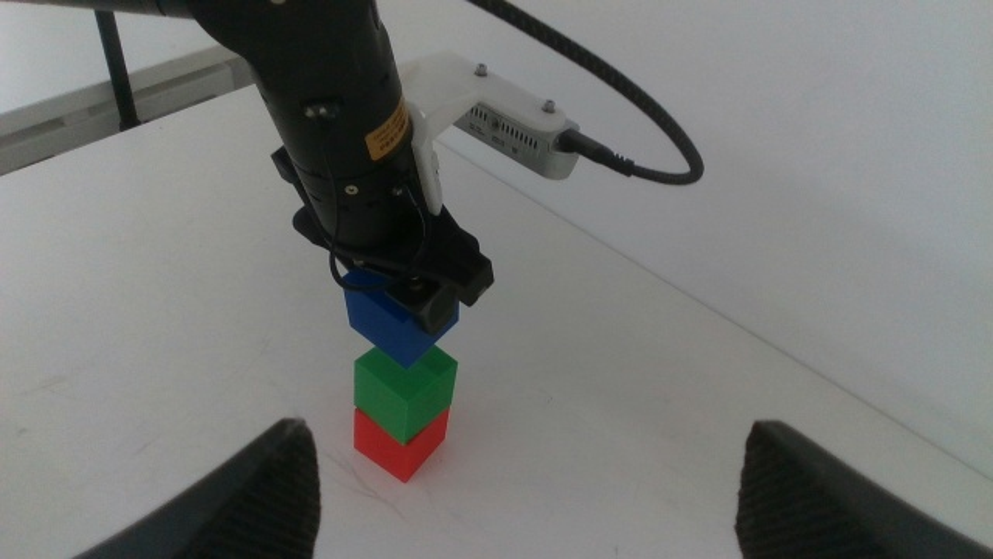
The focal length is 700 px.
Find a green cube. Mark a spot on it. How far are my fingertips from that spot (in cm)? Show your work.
Where the fingertips would meet: at (536, 466), depth: about 11.9 cm
Green cube: at (401, 395), depth: about 45.1 cm
Ahead = object depth - fingertip depth = 45.1 - 11.9 = 33.2 cm
Right of the fingertips: about -6.8 cm
Down from the fingertips: about 4.3 cm
Total distance = sqrt(ahead^2 + right^2 + down^2) = sqrt(33.2^2 + (-6.8)^2 + 4.3^2) = 34.2 cm
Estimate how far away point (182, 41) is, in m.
0.864
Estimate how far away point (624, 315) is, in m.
0.677
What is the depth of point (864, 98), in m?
0.524
